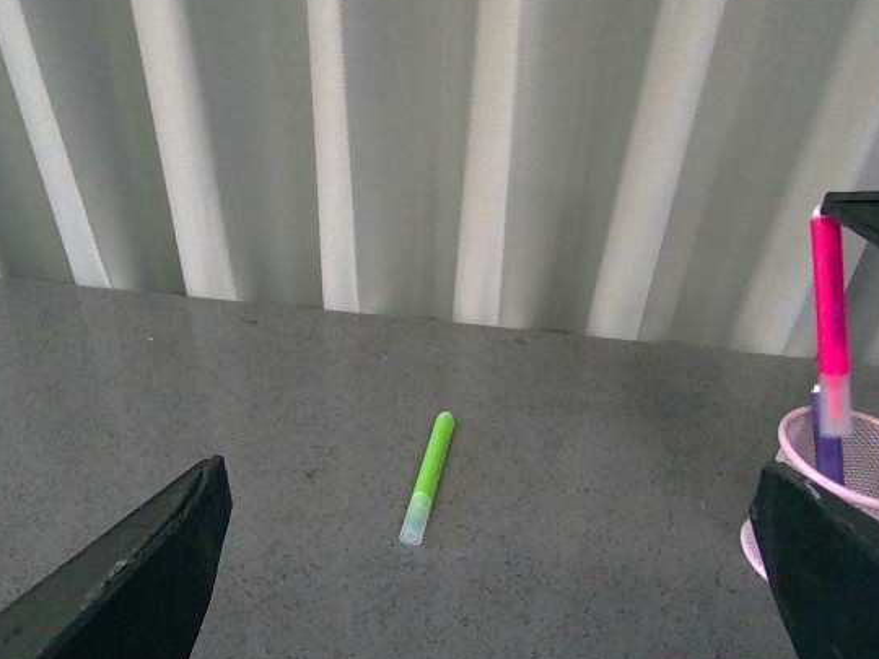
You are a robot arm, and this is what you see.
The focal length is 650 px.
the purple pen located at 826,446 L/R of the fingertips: right
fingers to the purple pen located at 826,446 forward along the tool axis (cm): 23.9
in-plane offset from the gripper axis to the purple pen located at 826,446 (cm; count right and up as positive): 24.0, -18.3
